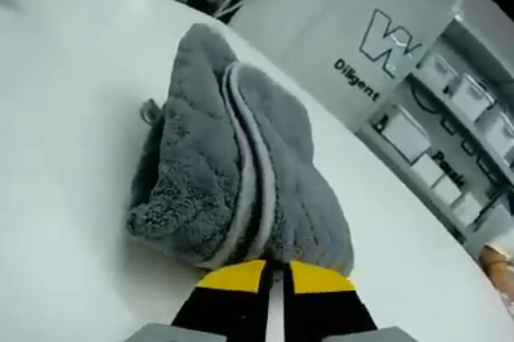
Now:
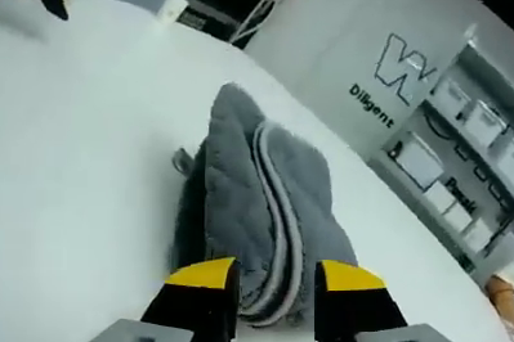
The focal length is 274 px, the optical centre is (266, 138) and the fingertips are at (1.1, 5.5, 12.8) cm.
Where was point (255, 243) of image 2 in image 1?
[218, 175]
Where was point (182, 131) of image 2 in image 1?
[153, 88]
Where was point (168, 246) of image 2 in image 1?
[127, 196]
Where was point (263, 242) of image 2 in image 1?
[228, 174]
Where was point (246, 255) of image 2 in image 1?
[208, 188]
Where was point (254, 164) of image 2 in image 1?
[221, 98]
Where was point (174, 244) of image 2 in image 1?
[134, 195]
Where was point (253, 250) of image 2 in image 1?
[215, 183]
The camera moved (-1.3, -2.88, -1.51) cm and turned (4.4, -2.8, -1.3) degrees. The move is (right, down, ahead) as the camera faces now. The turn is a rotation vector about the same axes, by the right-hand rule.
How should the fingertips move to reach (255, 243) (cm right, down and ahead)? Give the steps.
Same point in image 1: (218, 175)
Lens distortion: too large to triangulate
Estimated depth ≈ 13.4 cm
Right of the camera ≈ -0.6 cm
Down from the camera ≈ 5.4 cm
Offset = (right, down, depth) - fingertips = (-0.6, 5.4, 13.4) - (1.1, 5.5, 12.8) = (-1.7, -0.1, 0.6) cm
Would closing now pinch that exact spot? maybe
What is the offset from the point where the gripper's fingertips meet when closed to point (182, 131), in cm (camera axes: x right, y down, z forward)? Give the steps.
Same point in image 1: (153, 88)
Lens distortion: too large to triangulate
Estimated depth ≈ 31.1 cm
Right of the camera ≈ -9.9 cm
Down from the camera ≈ -0.8 cm
Offset = (right, down, depth) - fingertips = (-9.9, -0.8, 31.1) - (1.1, 5.5, 12.8) = (-11.0, -6.3, 18.3) cm
Would closing now pinch that exact spot? no
